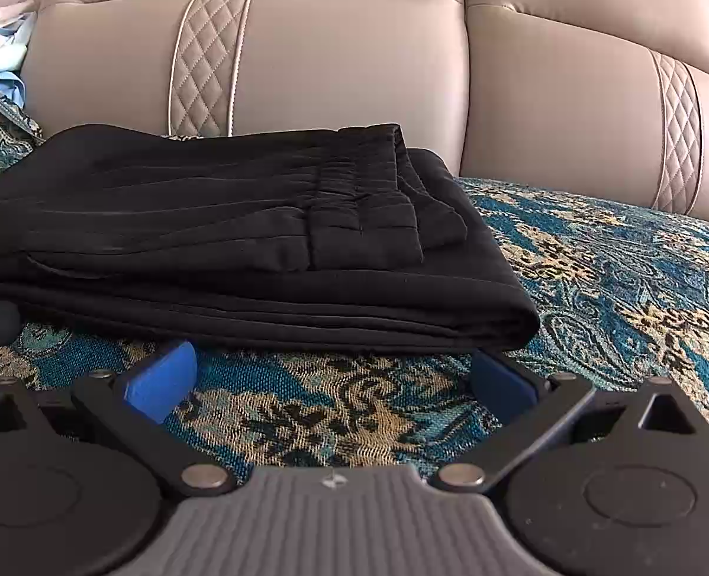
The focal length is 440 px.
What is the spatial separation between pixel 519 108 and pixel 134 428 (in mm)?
578

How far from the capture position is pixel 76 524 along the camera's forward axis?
1.71 inches

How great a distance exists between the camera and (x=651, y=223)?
35.5 cm

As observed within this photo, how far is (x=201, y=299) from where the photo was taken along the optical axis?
0.548 feet

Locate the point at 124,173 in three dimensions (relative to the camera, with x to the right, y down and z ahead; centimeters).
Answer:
(-15.6, -7.5, 26.3)

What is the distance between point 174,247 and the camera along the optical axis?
164 millimetres

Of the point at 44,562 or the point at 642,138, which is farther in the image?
the point at 642,138

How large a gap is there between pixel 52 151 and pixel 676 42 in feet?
2.81

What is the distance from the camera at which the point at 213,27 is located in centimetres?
47.4

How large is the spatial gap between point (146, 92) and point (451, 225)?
1.571ft

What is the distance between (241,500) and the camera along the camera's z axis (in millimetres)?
55

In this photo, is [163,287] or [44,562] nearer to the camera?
[44,562]

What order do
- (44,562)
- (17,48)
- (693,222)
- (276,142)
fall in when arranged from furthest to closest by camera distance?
(17,48), (693,222), (276,142), (44,562)

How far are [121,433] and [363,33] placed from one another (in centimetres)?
55.1

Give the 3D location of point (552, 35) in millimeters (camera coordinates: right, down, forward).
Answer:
(285, -344, 500)

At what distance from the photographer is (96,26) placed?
1.579ft

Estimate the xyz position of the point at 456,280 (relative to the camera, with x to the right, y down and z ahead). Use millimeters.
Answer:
(40, -2, 172)

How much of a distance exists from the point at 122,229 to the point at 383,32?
1.499 ft

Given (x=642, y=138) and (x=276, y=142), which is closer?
(x=276, y=142)

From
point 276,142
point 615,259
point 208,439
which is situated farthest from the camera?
point 276,142

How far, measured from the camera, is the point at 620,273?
0.804ft

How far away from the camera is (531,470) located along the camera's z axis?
6.1 cm

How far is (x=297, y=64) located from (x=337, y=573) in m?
0.55
